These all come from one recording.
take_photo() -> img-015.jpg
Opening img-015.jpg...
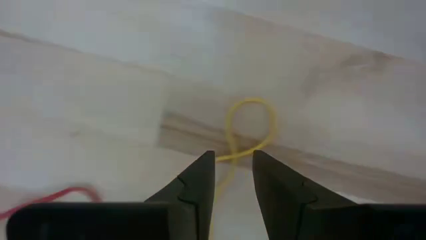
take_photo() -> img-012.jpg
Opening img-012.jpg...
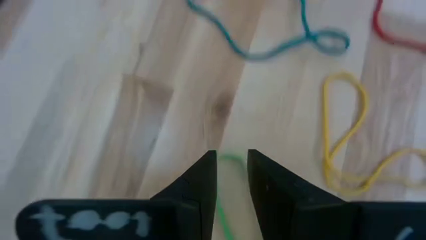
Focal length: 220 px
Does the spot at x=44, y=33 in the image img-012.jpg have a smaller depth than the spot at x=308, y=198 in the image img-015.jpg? No
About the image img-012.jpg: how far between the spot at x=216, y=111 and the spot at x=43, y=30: 14.6 cm
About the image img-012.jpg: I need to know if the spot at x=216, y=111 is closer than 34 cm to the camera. Yes
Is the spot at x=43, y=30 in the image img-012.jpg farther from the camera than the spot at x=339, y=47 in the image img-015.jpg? Yes
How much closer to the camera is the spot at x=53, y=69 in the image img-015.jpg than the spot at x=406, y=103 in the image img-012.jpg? 2.9 cm
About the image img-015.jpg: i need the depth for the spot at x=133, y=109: 13.4 cm
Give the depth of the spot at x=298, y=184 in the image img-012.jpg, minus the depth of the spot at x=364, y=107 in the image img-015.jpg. -6.1 cm
